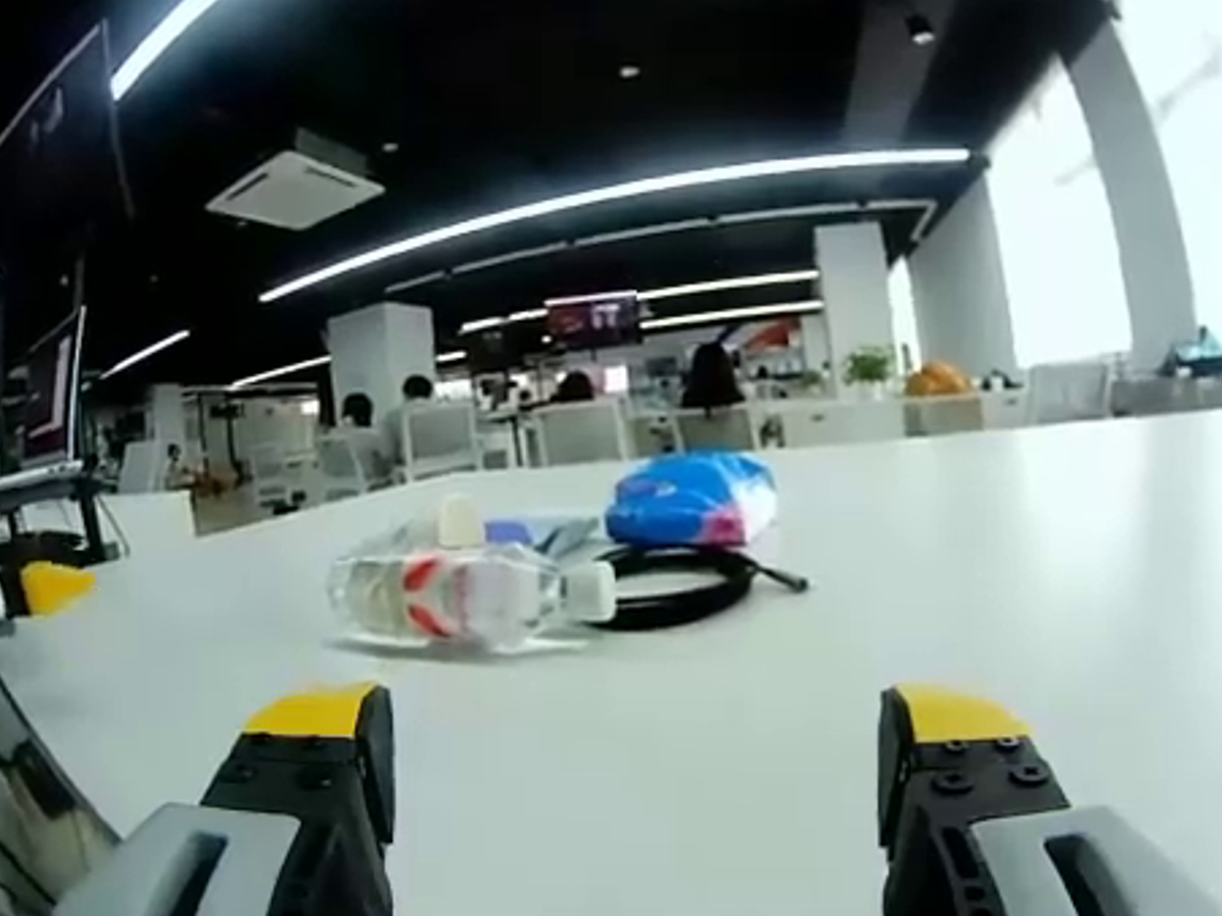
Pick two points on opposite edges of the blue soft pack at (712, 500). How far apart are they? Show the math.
Physical span ≈ 14.8 cm
Edge pixels: (616, 500), (776, 500)
Apparent span = 776 - 616 = 160 px
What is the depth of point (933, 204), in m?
4.125
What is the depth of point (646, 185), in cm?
402.7
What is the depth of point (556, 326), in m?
3.668
